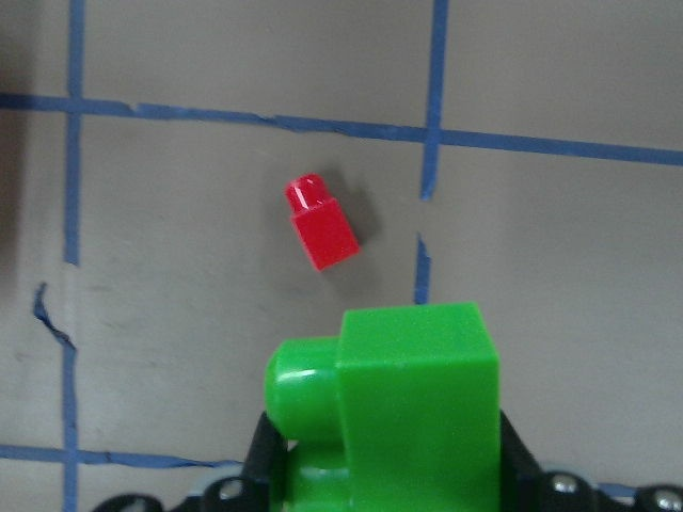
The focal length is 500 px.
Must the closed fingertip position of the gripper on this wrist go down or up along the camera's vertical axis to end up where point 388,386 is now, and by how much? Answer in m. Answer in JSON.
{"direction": "up", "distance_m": 0.026}

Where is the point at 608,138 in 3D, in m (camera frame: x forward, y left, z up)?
(0.336, -0.181, 0.081)

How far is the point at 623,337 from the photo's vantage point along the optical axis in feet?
1.144

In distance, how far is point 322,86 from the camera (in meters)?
0.328

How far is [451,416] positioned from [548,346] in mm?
256

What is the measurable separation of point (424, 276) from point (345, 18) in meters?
0.179

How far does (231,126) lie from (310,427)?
244mm

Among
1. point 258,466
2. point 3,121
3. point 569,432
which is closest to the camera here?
point 258,466

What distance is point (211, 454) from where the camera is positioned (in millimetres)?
348

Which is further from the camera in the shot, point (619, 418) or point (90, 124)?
point (619, 418)

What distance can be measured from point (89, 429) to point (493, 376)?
1.065ft

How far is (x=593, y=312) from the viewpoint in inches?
13.63

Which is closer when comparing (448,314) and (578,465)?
(448,314)

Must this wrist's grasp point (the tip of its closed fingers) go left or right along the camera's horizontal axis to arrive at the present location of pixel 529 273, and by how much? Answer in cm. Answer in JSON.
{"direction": "right", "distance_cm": 11.7}

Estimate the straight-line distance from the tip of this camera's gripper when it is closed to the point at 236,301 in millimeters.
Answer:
200

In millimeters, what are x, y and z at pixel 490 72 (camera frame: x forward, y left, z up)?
(330, -98, 124)

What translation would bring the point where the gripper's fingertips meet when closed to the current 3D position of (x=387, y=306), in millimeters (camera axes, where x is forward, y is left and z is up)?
(181, -19, 24)

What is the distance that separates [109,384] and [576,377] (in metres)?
0.327

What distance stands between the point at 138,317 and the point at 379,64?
236 millimetres

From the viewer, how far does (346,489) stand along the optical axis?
5.28 inches

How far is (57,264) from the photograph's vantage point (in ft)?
1.097

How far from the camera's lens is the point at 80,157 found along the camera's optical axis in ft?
1.078

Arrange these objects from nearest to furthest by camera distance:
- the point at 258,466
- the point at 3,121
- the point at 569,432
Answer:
the point at 258,466, the point at 3,121, the point at 569,432

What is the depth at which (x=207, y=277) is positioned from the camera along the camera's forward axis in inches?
13.29

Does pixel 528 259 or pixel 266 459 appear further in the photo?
pixel 528 259

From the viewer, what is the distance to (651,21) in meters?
0.330

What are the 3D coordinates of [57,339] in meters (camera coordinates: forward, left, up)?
(0.339, 0.196, -0.056)
